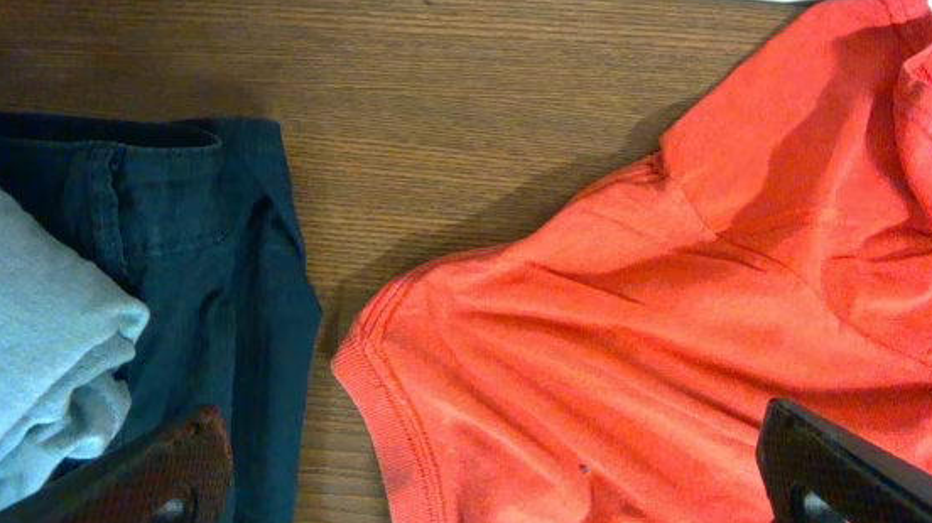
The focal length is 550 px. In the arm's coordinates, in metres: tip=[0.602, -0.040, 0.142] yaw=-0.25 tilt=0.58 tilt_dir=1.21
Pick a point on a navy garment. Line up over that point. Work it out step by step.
Navy garment: pixel (164, 196)
Spot straight below the gripper: (472, 355)
Offset right in the image ≈ -0.107 m
Offset up in the image ≈ 0.057 m
Image right, in the arm's axes = (cos(yaw), sin(yaw)) = (cos(-0.25), sin(-0.25)) = (0.969, -0.247)
Image up, in the arm's axes = (-sin(yaw), cos(yaw)) = (0.247, 0.969)
Move = offset right × image right + offset up × image up = -0.107 × (0.969, -0.247) + 0.057 × (0.247, 0.969) = (-0.090, 0.082) m
New position = tip + move = (0.602, -0.040) + (-0.090, 0.082) = (0.512, 0.042) m
Distance to move = √((-0.090)² + 0.082²) = 0.122 m
Lined up already (within 0.02 m)? 0.122 ≥ 0.02, so no
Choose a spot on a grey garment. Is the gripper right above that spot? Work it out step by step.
Grey garment: pixel (51, 323)
Spot straight below the gripper: (472, 355)
Offset right in the image ≈ -0.123 m
Offset up in the image ≈ 0.015 m
Image right, in the arm's axes = (cos(yaw), sin(yaw)) = (cos(-0.25), sin(-0.25)) = (0.969, -0.247)
Image up, in the arm's axes = (-sin(yaw), cos(yaw)) = (0.247, 0.969)
Move = offset right × image right + offset up × image up = -0.123 × (0.969, -0.247) + 0.015 × (0.247, 0.969) = (-0.115, 0.045) m
New position = tip + move = (0.602, -0.040) + (-0.115, 0.045) = (0.487, 0.005) m
Distance to move = √((-0.115)² + 0.045²) = 0.123 m
Lined up (within 0.02 m)? 0.123 ≥ 0.02, so no
